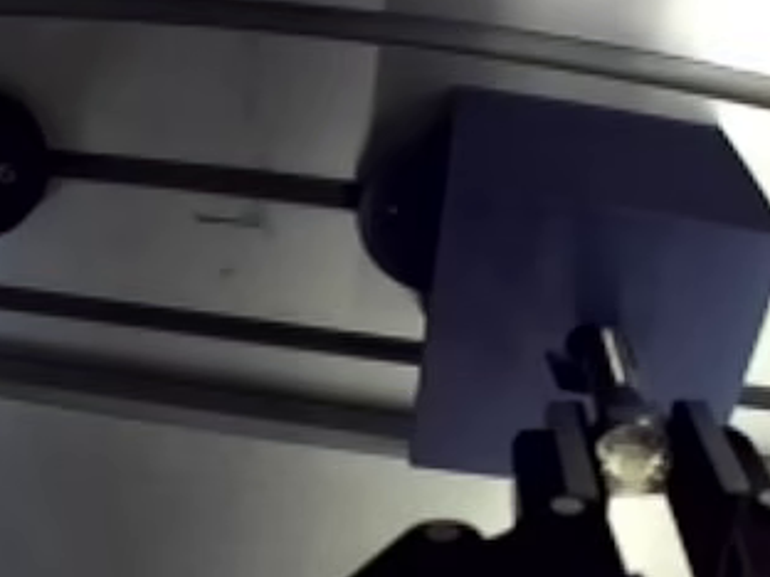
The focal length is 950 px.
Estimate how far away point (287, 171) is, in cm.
26.3
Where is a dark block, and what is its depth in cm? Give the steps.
Pixel: (608, 223)
Edge pixels: (432, 277), (763, 312)
Apparent size = √((763 - 432)² + (312 - 277)²) = 333 px
Actual size ≈ 7.3 cm
Distance = focal length × actual size / apparent size = 950 × 7.3 / 333 = 20.8 cm
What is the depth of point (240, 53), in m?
0.245
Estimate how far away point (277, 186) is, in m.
0.272
